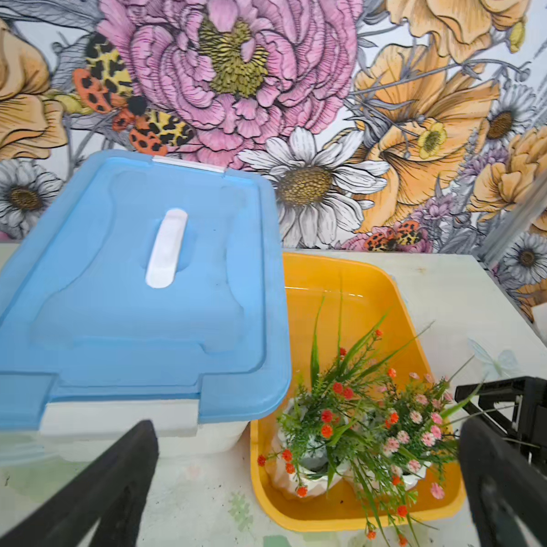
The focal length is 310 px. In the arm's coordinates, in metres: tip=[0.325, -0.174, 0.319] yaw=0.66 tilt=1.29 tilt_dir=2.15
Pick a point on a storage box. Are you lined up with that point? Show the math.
Storage box: at (128, 322)
Going straight down, the gripper lands at: (255, 522)
Offset right in the picture: about -0.120 m
Offset up in the picture: about 0.118 m
Picture right, in the arm's axes = (cos(yaw), sin(yaw)) = (cos(0.66), sin(0.66)) = (0.790, 0.613)
Picture up, in the arm's axes = (-sin(yaw), cos(yaw)) = (-0.613, 0.790)
Move = offset right * picture right + offset up * picture up = -0.120 * (0.790, 0.613) + 0.118 * (-0.613, 0.790) = (-0.167, 0.020) m
Target = tip + move = (0.325, -0.174) + (-0.167, 0.020) = (0.158, -0.154) m
Distance to move = sqrt((-0.167)^2 + 0.020^2) = 0.168 m
Lined up (within 0.02 m)? 0.168 >= 0.02, so no
